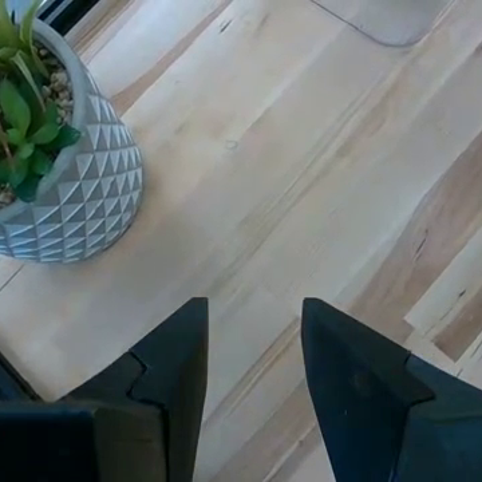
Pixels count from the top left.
Aligning the TCP with the white patterned plant pot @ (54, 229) requires a shift to the left.
To be level with the white patterned plant pot, the gripper must still advance 14.5 cm.
